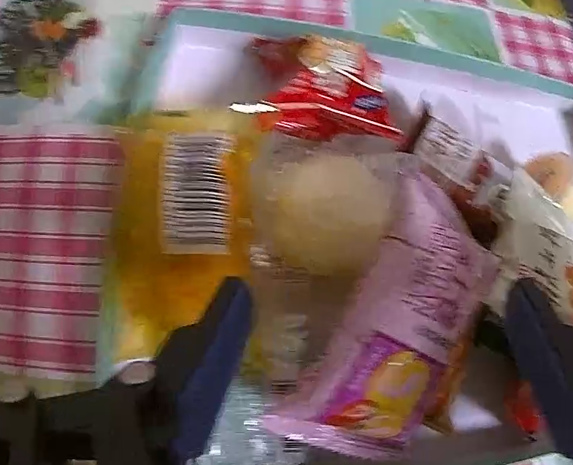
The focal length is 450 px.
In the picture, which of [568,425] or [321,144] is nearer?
[568,425]

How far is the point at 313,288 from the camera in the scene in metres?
0.18

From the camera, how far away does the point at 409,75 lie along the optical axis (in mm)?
247

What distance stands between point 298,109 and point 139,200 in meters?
0.08

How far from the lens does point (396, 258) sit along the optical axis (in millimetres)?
144

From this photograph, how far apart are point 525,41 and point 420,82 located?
0.12 meters

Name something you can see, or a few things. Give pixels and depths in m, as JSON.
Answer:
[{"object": "purple packet", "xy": [415, 310], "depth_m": 0.138}]

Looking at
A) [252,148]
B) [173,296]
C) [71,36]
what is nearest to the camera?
[173,296]

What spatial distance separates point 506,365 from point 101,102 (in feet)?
0.85

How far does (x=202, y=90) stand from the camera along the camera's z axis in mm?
229

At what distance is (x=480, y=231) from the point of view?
20.7 cm

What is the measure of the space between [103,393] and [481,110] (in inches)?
10.17

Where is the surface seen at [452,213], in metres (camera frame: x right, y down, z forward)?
(0.058, -0.006, 0.151)

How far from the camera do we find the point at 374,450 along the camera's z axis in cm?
15.0

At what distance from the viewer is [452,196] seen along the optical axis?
20.7 cm

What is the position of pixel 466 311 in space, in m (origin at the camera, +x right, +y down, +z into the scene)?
(0.060, 0.029, 0.145)

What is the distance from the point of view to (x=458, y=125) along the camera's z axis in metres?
0.25

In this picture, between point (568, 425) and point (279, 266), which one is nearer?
point (568, 425)
